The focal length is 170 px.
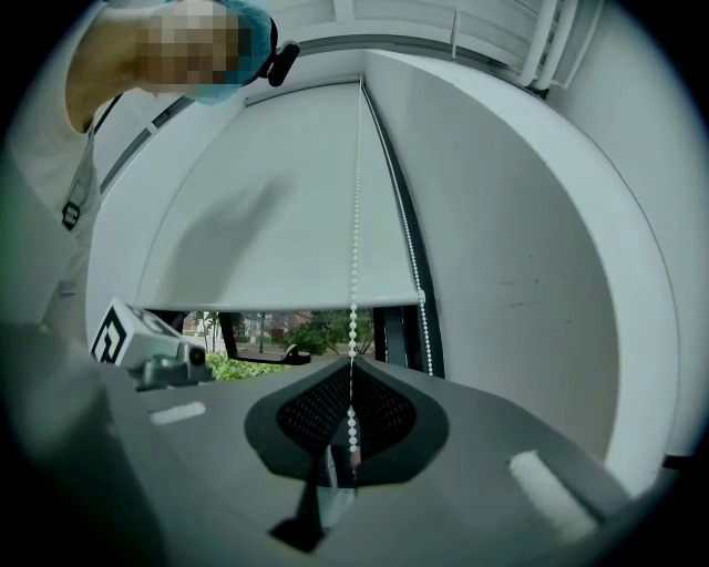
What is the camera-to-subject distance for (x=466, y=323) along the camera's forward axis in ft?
0.552

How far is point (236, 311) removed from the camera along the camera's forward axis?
9.70 inches

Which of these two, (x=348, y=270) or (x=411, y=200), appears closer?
(x=348, y=270)

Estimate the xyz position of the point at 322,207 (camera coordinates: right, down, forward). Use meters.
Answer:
(-0.061, -0.135, 0.298)

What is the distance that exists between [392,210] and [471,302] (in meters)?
0.207

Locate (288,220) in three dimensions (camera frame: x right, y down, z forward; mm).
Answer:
(-125, -110, 293)

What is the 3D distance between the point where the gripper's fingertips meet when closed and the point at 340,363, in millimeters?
11

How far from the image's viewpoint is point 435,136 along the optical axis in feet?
0.563

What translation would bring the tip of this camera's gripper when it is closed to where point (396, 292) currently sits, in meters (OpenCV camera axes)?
(0.067, -0.033, 0.137)

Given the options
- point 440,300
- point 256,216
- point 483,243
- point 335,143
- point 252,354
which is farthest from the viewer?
point 252,354

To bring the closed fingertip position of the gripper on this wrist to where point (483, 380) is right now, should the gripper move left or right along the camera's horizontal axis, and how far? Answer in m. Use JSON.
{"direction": "right", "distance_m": 0.138}

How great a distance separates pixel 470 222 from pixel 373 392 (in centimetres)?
17.5

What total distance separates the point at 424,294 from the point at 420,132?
10.39 inches

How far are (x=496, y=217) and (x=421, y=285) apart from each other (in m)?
0.164

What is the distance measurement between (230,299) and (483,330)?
358mm

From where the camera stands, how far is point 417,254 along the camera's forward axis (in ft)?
0.904

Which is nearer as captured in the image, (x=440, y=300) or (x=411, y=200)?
(x=440, y=300)

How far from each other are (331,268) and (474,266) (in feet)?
0.632

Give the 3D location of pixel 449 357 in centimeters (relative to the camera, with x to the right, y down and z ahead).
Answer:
(13.3, 11.0, 20.8)

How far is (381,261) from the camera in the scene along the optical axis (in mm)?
260

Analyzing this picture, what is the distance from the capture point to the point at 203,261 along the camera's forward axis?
0.274 metres

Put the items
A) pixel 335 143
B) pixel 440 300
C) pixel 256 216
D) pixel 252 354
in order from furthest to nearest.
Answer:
pixel 252 354 → pixel 335 143 → pixel 256 216 → pixel 440 300

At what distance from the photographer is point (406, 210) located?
0.999 feet

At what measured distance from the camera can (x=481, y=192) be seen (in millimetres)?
120

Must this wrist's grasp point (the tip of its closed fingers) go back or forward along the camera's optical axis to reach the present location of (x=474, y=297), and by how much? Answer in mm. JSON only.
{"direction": "forward", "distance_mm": 47}

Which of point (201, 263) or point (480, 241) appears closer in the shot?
point (480, 241)

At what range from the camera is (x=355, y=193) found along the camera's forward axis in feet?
1.003
